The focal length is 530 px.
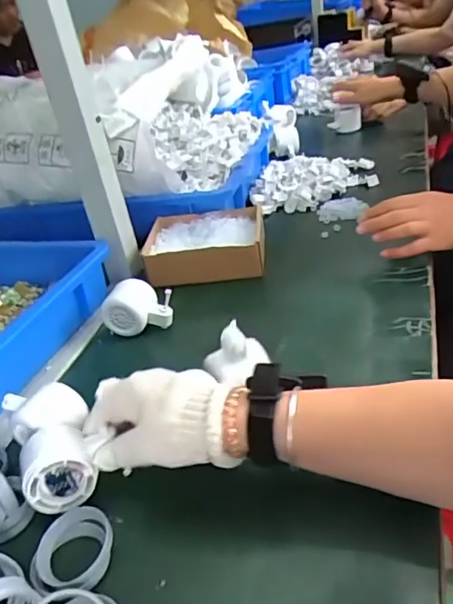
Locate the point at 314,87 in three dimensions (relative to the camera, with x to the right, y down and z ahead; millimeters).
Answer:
(282, -686, 1693)

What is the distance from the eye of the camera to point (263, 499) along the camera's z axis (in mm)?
428

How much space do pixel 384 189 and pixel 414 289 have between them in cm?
37.2

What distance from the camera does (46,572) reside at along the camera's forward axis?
397 millimetres

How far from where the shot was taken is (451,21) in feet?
6.579

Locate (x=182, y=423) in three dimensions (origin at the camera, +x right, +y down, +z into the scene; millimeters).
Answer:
(-33, 92, 397)

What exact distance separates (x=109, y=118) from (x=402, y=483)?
65.2cm

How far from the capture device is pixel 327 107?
5.205 ft

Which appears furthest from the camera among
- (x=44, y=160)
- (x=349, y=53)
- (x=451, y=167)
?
(x=349, y=53)

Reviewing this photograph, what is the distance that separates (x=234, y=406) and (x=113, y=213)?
17.67 inches

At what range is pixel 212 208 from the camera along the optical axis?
837 millimetres

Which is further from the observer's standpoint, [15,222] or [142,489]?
[15,222]

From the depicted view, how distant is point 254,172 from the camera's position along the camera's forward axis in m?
1.096

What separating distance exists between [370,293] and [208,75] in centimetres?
69.5

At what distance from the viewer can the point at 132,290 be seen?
0.663 m

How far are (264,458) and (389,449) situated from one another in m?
0.122

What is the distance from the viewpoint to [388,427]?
1.212 ft

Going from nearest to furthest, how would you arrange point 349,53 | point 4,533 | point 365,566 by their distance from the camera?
point 365,566
point 4,533
point 349,53

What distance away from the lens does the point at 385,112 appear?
1288mm

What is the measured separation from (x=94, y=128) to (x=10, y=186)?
0.985 feet

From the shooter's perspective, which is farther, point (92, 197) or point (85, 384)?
point (92, 197)

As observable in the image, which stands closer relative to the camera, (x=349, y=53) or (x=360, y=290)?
(x=360, y=290)

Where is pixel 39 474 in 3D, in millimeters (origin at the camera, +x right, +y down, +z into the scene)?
(-152, 140, 428)
